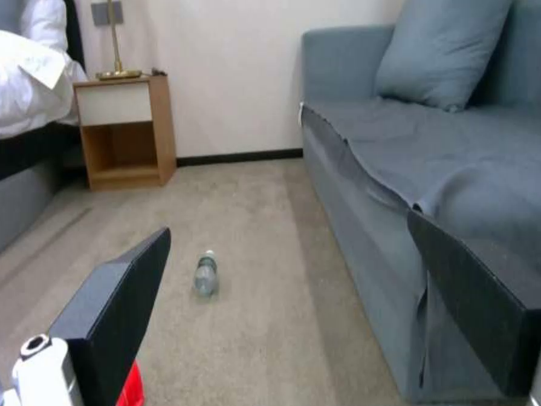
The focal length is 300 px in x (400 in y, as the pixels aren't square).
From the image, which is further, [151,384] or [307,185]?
[307,185]

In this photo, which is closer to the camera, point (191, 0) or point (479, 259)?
point (479, 259)

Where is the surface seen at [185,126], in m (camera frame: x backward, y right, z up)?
(-1.853, -0.536, 0.363)

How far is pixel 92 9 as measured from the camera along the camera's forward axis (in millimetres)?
1658

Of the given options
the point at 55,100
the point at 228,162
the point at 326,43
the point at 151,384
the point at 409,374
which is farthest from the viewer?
the point at 228,162

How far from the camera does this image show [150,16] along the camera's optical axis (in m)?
1.691

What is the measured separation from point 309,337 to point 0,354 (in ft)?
2.357

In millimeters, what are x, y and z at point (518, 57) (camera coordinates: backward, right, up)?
(-1004, 840, 371)

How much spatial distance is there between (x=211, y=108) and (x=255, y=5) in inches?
20.37

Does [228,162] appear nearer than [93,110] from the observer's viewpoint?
No

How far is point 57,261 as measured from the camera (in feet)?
3.345

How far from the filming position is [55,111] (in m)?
1.321

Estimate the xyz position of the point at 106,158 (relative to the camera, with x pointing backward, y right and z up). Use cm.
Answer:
(-171.5, -96.3, 19.7)

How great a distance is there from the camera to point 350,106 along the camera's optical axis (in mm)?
1206

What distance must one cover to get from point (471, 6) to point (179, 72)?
1462mm

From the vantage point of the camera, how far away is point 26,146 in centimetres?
122.6

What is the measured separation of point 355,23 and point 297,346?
156.2 cm

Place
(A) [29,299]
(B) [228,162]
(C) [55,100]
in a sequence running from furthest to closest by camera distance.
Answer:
1. (B) [228,162]
2. (C) [55,100]
3. (A) [29,299]

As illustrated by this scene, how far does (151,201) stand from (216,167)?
1.625ft

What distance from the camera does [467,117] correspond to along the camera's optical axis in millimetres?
896

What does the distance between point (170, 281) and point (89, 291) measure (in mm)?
865

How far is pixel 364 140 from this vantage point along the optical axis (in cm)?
72.5

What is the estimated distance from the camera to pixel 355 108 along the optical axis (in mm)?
1200
